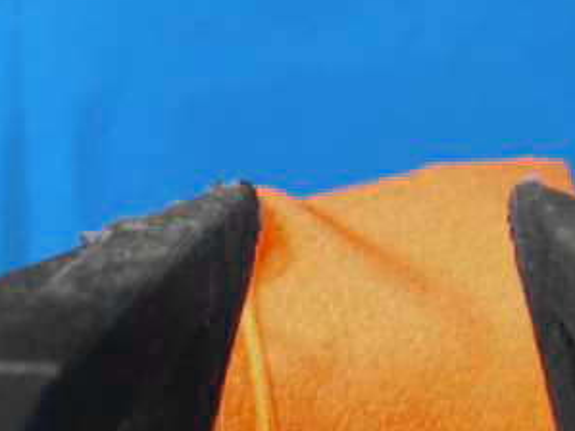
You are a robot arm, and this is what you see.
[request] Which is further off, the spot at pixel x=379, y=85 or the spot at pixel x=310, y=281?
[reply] The more distant is the spot at pixel x=379, y=85.
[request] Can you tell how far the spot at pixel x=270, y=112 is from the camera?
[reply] It's about 52 centimeters away.
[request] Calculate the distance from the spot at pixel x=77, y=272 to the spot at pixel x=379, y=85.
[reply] Around 42 centimeters, point to point.
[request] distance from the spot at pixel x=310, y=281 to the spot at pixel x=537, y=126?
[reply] Around 12 centimeters, point to point.
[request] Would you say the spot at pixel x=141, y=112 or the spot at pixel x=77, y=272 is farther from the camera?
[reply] The spot at pixel x=141, y=112, it's more distant.
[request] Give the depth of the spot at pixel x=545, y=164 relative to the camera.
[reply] Estimated at 47 centimeters.
